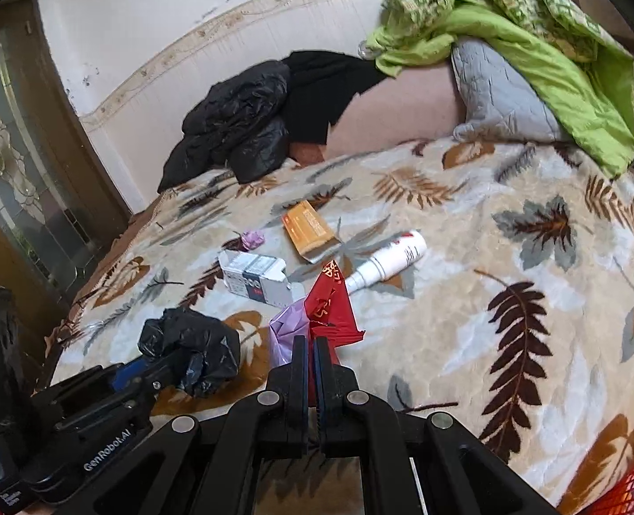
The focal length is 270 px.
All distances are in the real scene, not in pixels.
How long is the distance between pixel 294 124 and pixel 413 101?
29.4 cm

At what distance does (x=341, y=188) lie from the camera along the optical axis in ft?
1.453

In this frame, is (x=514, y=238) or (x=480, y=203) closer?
(x=514, y=238)

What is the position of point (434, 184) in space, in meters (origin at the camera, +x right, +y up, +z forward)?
(0.176, 0.111, 0.373)

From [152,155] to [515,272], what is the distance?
3.912 feet

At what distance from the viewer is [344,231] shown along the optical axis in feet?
1.108

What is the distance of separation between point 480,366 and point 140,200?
1.316 metres

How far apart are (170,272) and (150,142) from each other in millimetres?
820

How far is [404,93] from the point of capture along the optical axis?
543 millimetres

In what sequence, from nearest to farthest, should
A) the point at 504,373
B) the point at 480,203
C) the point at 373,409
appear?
the point at 373,409 → the point at 504,373 → the point at 480,203

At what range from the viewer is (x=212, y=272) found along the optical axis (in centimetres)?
36.0

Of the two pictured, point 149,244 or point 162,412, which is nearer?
point 162,412

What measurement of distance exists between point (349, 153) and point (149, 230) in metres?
0.522

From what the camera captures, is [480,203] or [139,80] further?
[139,80]

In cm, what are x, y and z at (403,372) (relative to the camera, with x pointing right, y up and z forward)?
(6.2, -8.0, 17.4)

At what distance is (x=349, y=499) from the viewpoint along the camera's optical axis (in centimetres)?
11.5

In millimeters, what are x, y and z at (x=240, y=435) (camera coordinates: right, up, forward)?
(-20, -47, 58)

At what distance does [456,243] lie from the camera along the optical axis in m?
0.263

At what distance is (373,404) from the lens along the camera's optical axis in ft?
0.245

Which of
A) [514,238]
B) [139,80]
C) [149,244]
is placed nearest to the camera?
[514,238]

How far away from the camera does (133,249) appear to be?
1.750ft

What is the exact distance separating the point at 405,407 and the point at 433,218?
22.8cm

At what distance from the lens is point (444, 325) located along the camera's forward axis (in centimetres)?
19.4
